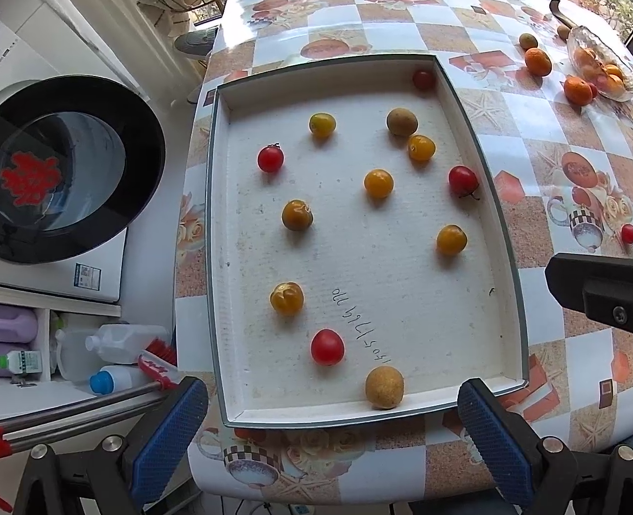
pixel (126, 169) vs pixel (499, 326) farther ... Pixel (126, 169).
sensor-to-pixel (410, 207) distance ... 0.221 m.
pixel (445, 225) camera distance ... 0.214 m.
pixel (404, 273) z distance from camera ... 0.209 m.
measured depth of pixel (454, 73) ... 0.254 m.
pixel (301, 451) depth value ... 0.189 m.
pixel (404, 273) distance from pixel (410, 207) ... 0.052 m.
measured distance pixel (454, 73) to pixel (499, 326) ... 0.256 m.
